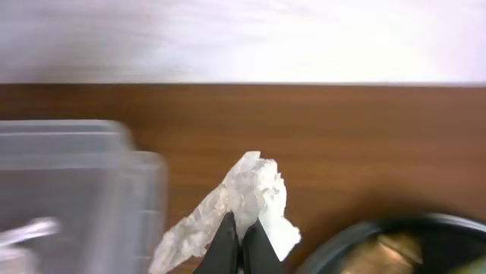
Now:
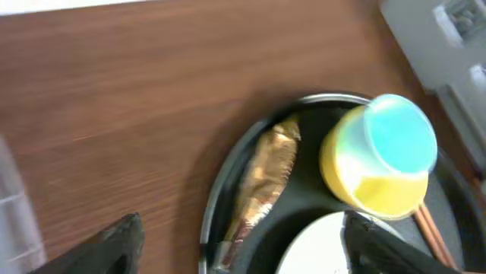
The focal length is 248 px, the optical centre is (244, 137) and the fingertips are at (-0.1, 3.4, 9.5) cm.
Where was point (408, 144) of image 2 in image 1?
out of view
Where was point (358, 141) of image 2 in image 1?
out of view
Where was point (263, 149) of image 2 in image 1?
[365, 257]
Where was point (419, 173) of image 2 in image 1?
out of view
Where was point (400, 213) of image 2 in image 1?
out of view
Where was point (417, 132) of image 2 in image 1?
out of view
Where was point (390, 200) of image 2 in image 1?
out of view
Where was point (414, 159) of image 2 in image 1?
out of view
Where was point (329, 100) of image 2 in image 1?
[465, 226]
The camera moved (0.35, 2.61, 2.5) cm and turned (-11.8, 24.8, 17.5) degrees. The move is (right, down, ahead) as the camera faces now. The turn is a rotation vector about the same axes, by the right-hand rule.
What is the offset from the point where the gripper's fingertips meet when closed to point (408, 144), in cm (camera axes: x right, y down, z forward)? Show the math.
Match in image 1: out of view, so can't triangulate
Depth by eye ~ 23.5 cm
Right of the camera ~ 15.8 cm
Down from the camera ~ 0.7 cm
From the fingertips = (right, down, depth) - fingertips = (15.8, 0.7, 23.5) - (-0.1, 3.4, 9.5) = (15.9, -2.7, 14.0) cm
Is that point where the fingertips would close? no
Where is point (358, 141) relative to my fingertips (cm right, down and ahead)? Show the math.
Match in image 1: out of view, so can't triangulate
Depth by eye ~ 22.5 cm
Right of the camera = (x - centre x) * depth / focal length = (358 - 244) * 22.5 / 248 = 10.3 cm
Down from the camera = (y - centre y) * depth / focal length = (141 - 137) * 22.5 / 248 = 0.4 cm
From the fingertips = (right, down, depth) - fingertips = (10.3, 0.4, 22.5) - (-0.1, 3.4, 9.5) = (10.4, -3.0, 13.0) cm
Is that point where the fingertips would close? no
